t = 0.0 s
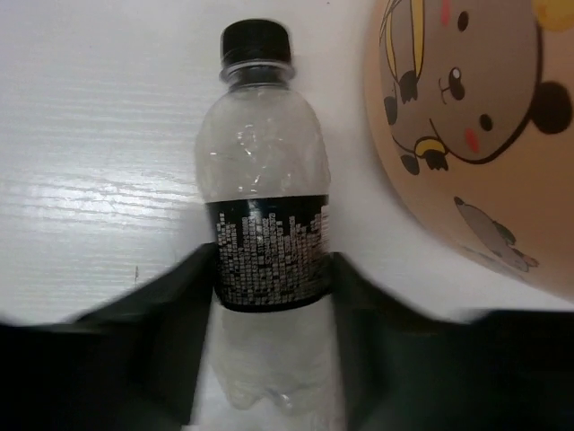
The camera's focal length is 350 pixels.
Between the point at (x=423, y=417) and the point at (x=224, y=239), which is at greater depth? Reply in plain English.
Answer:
the point at (x=224, y=239)
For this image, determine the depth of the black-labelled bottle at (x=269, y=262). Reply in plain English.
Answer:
About 5.0 in.
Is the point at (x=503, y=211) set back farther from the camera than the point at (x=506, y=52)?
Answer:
yes
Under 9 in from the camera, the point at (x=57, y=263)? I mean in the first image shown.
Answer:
yes
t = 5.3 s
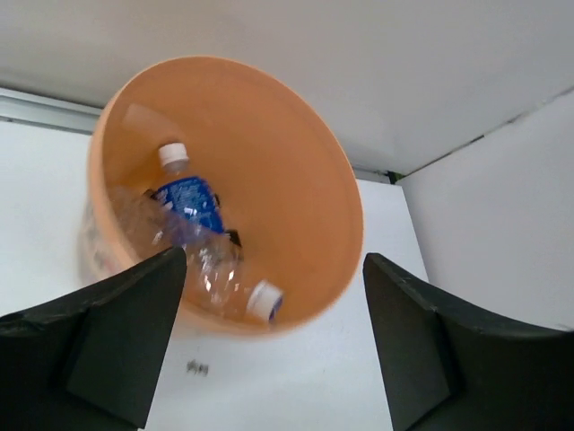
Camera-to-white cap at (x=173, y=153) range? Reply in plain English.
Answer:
Depth: 15.2 in.
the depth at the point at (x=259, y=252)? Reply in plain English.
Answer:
Roughly 17.5 in from the viewpoint.
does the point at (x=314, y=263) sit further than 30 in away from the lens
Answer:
no
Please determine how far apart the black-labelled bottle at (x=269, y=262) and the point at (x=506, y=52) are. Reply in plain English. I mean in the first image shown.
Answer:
3.6 in
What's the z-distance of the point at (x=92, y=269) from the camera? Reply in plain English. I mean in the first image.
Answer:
I'd say 6.7 in.
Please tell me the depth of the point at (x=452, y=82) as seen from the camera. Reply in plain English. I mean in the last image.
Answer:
Roughly 21.9 in from the viewpoint.
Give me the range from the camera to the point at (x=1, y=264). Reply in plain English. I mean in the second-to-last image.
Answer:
About 6.5 in.
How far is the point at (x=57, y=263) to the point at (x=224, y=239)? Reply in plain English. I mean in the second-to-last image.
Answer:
Somewhere around 3.8 in.
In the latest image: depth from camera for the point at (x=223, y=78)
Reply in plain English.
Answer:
The point at (x=223, y=78) sits about 12.6 in away.
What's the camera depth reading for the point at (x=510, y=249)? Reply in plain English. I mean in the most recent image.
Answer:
I'd say 26.9 in.
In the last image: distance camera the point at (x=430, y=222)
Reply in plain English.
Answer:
Looks like 32.5 in.
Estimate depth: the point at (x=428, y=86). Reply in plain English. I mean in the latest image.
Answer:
I'd estimate 21.9 in.
